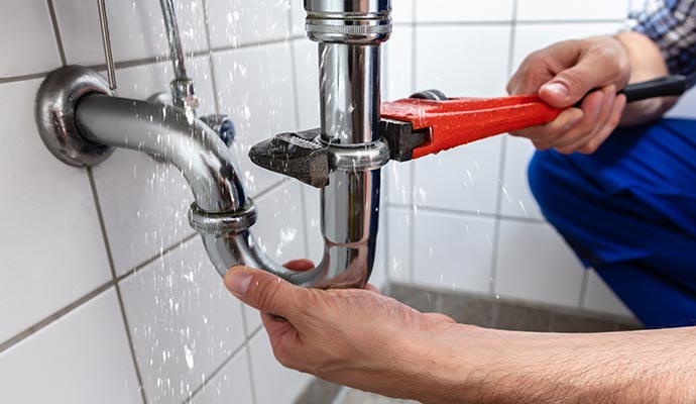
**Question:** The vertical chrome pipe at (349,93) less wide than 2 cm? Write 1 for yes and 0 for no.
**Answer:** 0

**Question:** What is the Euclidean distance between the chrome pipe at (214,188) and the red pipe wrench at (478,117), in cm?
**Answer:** 17.2 cm

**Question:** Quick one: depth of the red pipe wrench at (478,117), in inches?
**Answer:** 17.8 in

